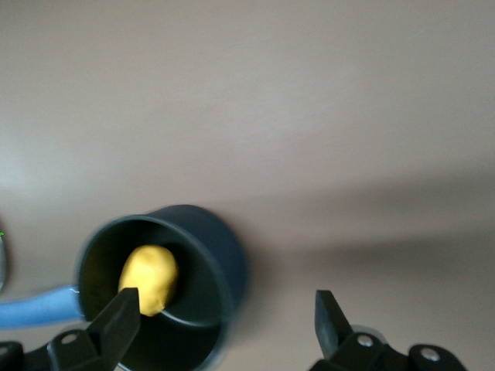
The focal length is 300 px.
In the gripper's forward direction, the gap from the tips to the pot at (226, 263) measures 0.115 meters.
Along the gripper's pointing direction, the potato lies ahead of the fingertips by 0.140 meters.
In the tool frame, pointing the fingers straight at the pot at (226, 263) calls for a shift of 0.010 meters to the left and 0.026 meters down.
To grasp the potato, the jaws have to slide left.
